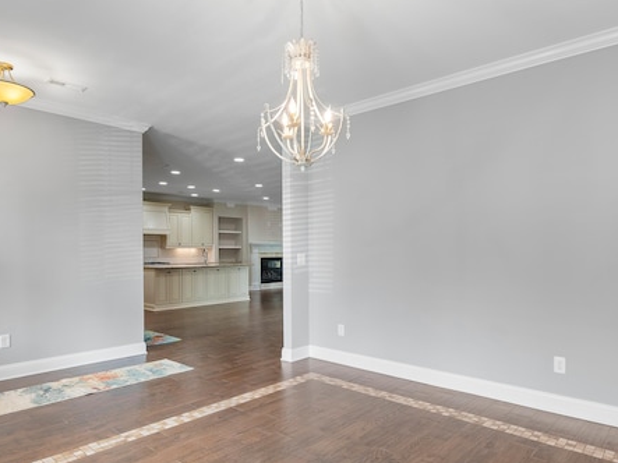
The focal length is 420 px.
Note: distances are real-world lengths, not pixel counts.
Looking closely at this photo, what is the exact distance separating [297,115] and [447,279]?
2.24 metres

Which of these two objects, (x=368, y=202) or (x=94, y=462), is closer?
(x=94, y=462)

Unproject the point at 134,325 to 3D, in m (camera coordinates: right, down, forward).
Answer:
(-2.08, 1.13, 5.03)

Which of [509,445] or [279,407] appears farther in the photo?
[279,407]

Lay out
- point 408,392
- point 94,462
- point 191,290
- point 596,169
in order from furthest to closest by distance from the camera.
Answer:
1. point 191,290
2. point 408,392
3. point 596,169
4. point 94,462

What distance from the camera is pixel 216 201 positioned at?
1162 cm

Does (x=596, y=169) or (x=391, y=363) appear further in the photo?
(x=391, y=363)

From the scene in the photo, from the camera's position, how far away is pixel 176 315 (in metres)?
8.02

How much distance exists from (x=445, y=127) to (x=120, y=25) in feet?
8.73

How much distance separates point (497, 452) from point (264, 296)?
29.2 ft

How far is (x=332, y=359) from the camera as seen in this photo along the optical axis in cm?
458

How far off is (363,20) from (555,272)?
2295 millimetres

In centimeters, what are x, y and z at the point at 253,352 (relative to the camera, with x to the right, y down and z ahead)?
(-68, 150, 515)

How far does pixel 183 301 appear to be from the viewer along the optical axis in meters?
9.16

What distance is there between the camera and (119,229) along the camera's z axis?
195 inches

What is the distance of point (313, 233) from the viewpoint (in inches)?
190

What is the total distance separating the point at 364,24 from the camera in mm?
2904

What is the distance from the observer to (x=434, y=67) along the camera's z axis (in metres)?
3.53

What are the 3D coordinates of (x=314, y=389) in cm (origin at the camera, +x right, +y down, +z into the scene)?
(5, 143, 372)

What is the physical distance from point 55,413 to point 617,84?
479 centimetres

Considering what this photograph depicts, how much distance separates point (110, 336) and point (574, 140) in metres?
4.95

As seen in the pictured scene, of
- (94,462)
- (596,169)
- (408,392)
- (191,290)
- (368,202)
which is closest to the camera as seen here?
(94,462)

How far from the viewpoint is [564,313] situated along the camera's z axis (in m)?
3.09
